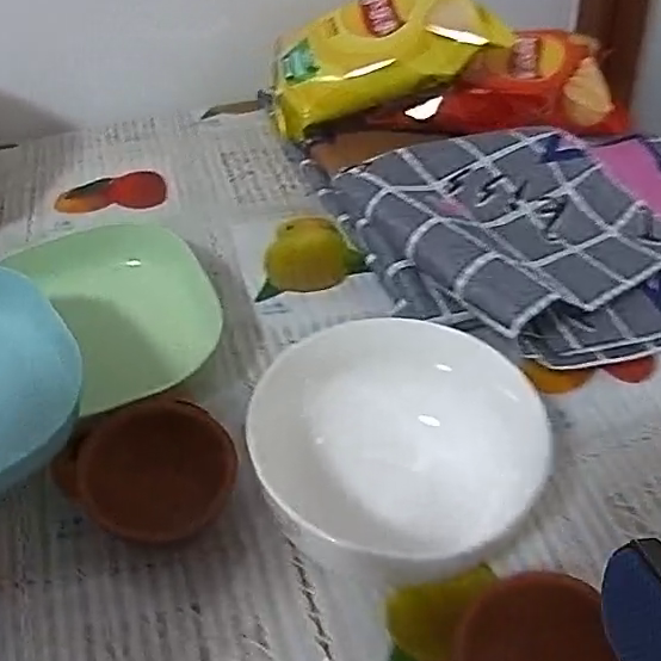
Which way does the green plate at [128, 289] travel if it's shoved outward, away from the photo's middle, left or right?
left

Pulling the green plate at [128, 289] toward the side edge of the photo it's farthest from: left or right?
right

